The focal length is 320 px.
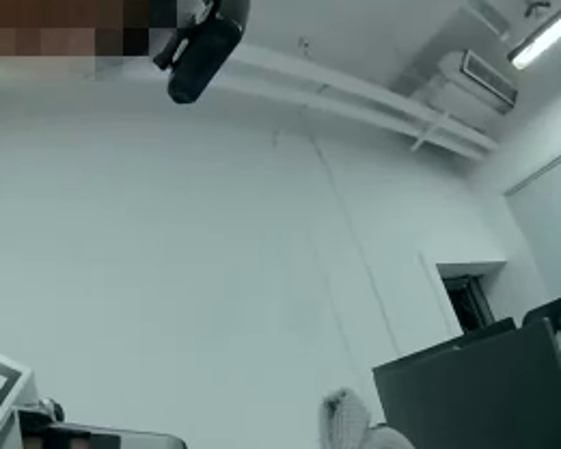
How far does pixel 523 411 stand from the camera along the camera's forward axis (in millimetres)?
389

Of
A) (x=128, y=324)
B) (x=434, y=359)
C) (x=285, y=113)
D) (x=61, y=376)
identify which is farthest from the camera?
(x=285, y=113)

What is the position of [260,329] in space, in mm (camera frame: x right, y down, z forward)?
(-100, 454, 1408)

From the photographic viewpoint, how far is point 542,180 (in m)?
2.466

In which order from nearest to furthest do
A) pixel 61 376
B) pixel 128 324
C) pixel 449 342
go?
pixel 449 342, pixel 61 376, pixel 128 324

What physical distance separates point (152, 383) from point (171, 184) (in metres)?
0.974

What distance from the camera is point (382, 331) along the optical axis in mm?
1643

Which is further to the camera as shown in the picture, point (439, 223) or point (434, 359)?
point (439, 223)

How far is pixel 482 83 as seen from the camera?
8.149ft

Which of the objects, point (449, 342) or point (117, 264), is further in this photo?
point (117, 264)

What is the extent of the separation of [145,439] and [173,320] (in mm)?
1163

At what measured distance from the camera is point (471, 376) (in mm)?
506

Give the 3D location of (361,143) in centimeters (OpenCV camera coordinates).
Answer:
(61.4, -65.3, 261.4)

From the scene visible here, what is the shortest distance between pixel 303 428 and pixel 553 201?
2.806 metres

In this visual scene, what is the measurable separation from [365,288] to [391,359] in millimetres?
427

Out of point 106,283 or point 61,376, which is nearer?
point 61,376

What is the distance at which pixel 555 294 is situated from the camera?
7.276 ft

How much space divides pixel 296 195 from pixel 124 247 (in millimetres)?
989

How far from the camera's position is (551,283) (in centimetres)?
227.2

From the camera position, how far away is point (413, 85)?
2991 millimetres

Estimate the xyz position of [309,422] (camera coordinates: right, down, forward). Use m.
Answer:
(0.105, 0.829, 1.215)

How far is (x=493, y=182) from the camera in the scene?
113.72 inches

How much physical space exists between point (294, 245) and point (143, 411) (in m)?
1.078
